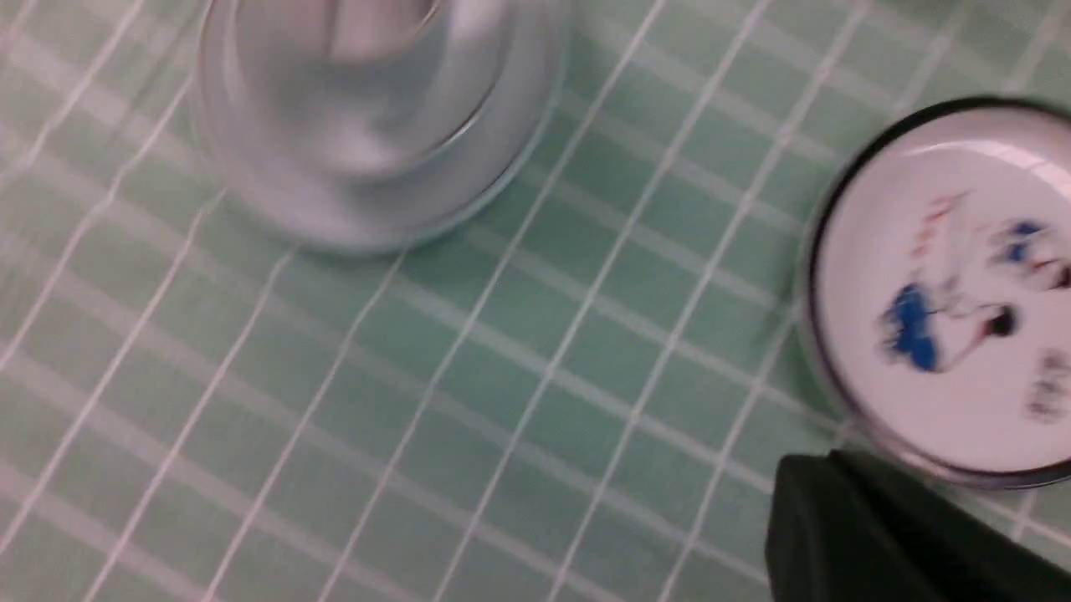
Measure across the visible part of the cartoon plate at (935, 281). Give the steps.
Physical size ≈ 18.0 cm
Opposite edges: (935, 105), (935, 475)
Size in pixels = 475 - 105 = 370 px
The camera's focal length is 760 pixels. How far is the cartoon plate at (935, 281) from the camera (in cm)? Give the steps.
Depth = focal length * physical size / size in pixels = 760 * 18.0 / 370 = 37.0 cm
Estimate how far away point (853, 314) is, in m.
0.372
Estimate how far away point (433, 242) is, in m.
0.384
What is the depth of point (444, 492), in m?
0.362
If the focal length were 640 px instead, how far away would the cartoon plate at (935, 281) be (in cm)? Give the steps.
Depth = focal length * physical size / size in pixels = 640 * 18.0 / 370 = 31.1 cm
